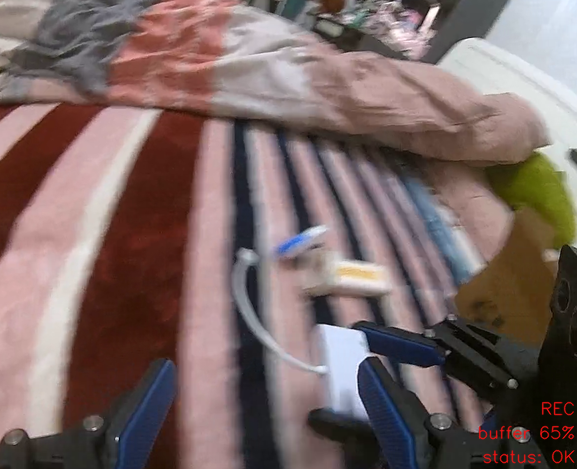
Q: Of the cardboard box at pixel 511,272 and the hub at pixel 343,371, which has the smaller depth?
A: hub
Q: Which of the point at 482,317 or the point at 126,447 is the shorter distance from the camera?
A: point at 126,447
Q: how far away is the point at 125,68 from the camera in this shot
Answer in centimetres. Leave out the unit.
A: 33.3
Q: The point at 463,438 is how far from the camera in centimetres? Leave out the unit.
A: 5.9
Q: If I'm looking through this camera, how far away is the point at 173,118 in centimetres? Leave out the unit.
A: 37.3
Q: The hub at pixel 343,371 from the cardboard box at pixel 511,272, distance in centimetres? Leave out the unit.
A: 26.8
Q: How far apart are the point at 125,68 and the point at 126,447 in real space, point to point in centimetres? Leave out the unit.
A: 44.0
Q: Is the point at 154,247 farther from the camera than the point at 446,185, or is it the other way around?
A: point at 446,185
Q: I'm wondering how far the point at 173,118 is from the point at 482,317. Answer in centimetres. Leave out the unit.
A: 47.0
